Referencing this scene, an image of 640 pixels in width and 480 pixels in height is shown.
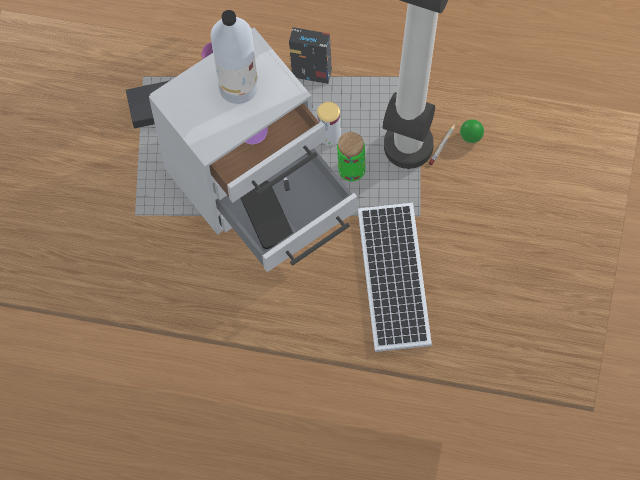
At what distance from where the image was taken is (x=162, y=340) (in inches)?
231.62

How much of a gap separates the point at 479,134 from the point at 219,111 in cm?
67.6

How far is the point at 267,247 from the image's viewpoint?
499.4 cm

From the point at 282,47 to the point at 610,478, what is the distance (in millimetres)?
1549

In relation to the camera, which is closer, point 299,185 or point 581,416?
point 299,185

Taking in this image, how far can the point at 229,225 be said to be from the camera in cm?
510.3

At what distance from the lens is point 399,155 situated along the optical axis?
5162 mm

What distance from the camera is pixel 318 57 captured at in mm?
5174

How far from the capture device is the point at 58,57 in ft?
17.52

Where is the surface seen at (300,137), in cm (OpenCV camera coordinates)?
(-4.3, -22.6, 483.5)

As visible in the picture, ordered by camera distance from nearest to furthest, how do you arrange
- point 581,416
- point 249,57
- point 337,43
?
1. point 249,57
2. point 581,416
3. point 337,43

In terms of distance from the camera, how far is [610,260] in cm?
507.4

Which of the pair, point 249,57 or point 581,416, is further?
point 581,416

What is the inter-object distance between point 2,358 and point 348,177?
4.122ft

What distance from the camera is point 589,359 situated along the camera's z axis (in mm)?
4975

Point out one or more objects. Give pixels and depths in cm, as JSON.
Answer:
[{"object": "bottle", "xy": [234, 58], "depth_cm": 467.2}, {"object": "ball", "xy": [472, 131], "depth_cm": 516.2}]

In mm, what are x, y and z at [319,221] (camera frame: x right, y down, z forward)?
(-1, -42, 4945)

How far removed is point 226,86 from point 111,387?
1313mm
